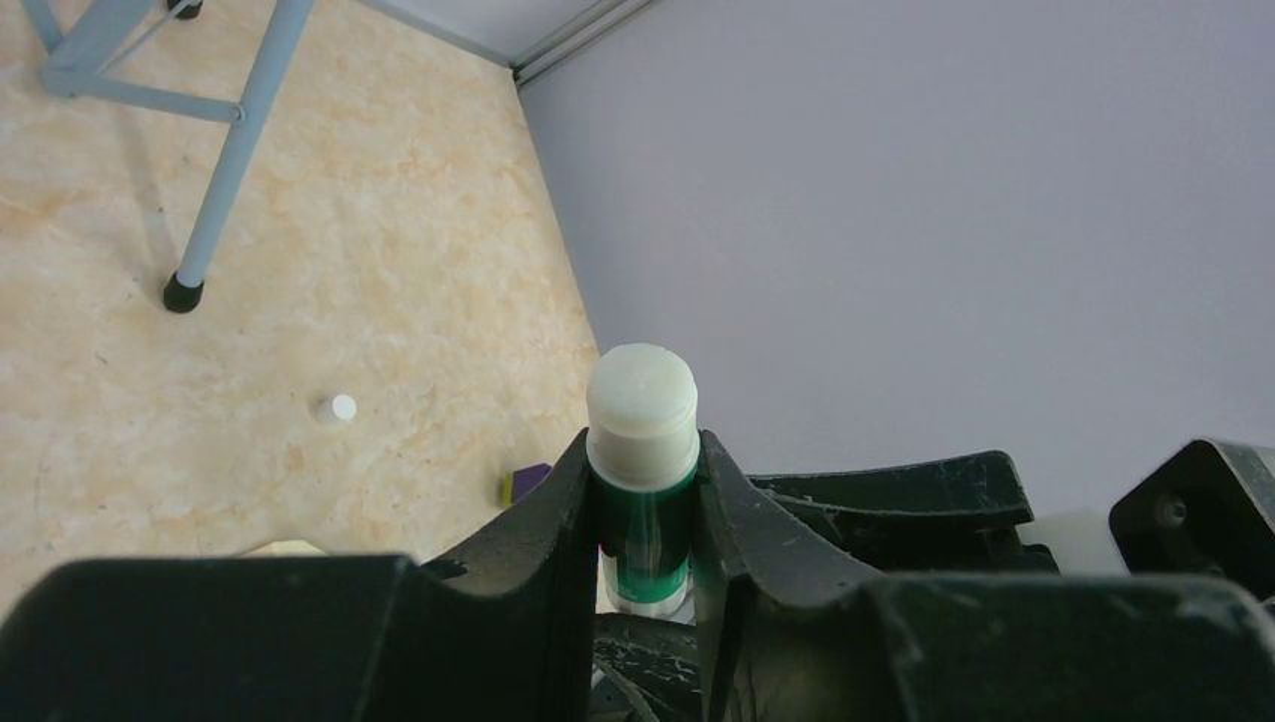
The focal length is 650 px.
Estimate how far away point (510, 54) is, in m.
0.861
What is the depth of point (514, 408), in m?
0.666
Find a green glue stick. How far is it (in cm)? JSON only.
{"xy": [644, 397], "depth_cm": 10.2}
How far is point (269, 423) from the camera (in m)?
0.446
